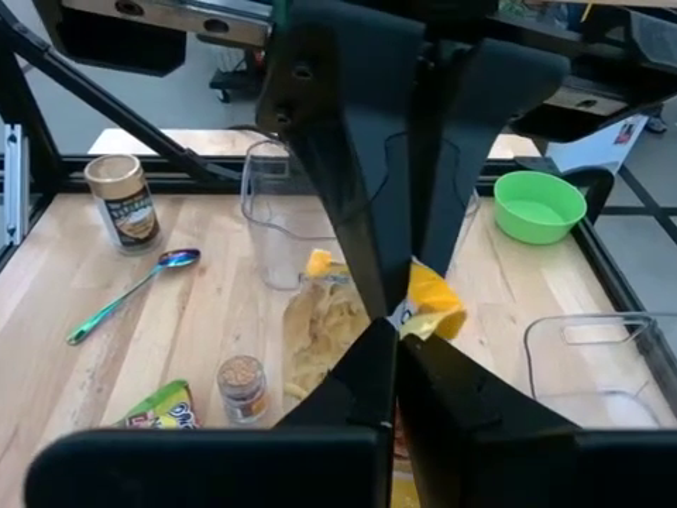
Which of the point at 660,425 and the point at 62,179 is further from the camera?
the point at 62,179

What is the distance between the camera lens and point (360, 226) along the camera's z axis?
115 millimetres

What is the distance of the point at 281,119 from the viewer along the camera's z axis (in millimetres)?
136

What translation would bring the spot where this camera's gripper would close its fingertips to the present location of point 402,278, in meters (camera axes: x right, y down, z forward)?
(0.003, -0.013, 0.005)

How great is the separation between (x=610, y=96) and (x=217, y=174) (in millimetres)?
562

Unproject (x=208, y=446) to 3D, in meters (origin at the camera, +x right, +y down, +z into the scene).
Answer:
(-0.010, 0.015, 0.035)

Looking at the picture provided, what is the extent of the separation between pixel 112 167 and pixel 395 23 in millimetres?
495

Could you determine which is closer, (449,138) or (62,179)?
(449,138)

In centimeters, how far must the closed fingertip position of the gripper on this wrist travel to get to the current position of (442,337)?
1.8

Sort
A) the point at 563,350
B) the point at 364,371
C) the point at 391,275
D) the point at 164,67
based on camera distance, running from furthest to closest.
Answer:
the point at 563,350, the point at 164,67, the point at 391,275, the point at 364,371

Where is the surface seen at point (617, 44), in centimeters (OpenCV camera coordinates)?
(8.2, -6.1, 13.2)

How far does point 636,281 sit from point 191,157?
1790 mm

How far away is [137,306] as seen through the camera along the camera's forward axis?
0.51 meters

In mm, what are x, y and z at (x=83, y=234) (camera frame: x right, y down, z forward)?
(-329, -24, 595)

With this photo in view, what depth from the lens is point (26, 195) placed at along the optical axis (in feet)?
1.94

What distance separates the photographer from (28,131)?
59.0 centimetres

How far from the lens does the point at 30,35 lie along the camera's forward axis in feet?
1.70

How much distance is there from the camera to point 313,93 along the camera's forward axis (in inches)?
4.73

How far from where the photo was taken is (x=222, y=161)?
69.1 centimetres

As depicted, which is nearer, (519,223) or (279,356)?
(279,356)

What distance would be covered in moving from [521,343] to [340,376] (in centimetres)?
45.8

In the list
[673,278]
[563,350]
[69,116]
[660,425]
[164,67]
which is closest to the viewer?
[164,67]

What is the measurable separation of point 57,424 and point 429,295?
0.43 metres

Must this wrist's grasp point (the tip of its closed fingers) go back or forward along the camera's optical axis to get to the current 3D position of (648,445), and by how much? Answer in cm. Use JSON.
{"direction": "back", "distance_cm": 7.5}

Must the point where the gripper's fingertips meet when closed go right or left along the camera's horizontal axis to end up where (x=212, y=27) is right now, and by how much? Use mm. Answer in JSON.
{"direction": "left", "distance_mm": 46}

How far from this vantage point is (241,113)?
100.50 inches

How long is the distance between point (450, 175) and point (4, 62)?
61.7 centimetres
